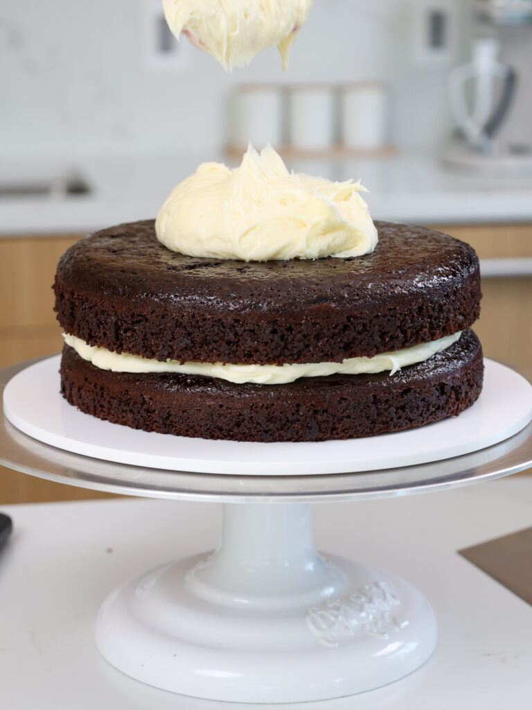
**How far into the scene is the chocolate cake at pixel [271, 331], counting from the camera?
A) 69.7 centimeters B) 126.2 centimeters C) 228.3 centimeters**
A

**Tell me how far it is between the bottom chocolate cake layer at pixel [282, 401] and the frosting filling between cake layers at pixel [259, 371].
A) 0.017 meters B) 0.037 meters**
A

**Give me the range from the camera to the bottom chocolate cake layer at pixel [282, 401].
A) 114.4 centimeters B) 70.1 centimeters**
B

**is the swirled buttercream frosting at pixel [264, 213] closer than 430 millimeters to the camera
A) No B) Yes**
A

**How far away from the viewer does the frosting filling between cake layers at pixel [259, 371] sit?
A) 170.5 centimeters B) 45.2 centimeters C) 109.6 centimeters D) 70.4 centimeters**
D

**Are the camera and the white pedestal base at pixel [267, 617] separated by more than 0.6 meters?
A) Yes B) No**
A

